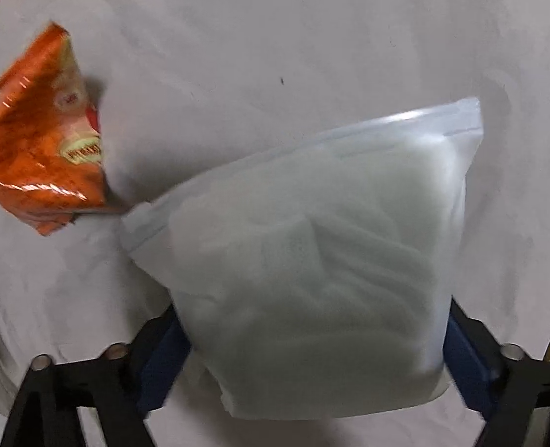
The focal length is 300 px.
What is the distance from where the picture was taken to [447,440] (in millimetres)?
138

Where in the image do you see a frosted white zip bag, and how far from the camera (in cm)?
(326, 265), 7.9 cm

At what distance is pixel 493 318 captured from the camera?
10.4cm

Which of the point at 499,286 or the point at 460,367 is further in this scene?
the point at 499,286

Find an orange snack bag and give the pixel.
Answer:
[41, 147]

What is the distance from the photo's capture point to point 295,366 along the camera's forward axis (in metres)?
0.087

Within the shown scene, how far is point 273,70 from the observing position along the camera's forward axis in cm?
8.5

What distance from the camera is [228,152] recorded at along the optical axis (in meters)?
0.094

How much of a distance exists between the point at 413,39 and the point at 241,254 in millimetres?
85

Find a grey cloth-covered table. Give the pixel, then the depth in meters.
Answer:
[316,19], 0.078 meters

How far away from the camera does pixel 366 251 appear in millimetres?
76

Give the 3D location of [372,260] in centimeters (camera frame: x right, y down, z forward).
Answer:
(2.5, 1.0, 7.6)

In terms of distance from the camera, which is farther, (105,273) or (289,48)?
(105,273)

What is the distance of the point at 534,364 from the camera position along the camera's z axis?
52 millimetres

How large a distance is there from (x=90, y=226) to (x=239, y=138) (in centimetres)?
7.4

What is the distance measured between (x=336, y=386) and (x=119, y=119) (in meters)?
0.117

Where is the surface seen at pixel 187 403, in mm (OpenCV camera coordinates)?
(-50, 97, 139)

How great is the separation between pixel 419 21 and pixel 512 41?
0.131 feet

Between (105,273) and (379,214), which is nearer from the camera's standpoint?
(379,214)

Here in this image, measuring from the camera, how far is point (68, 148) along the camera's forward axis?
0.300 ft
